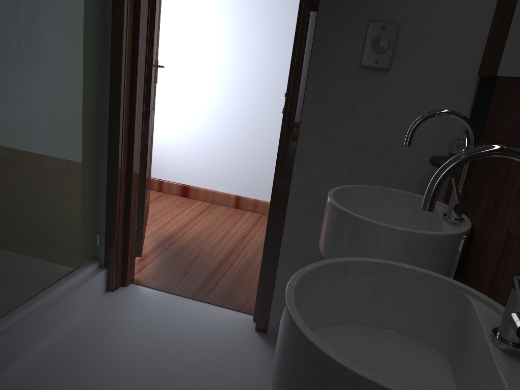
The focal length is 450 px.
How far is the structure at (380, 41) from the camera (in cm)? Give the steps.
Endpoints: (385, 21), (376, 67)
True size ≈ 17.2 cm
Size in the image = √((385 − 376)² + (67 − 21)²) = 47 px
Distance = focal length × true size ÷ size in the image = 450 × 17.2 ÷ 47 = 164.7 cm
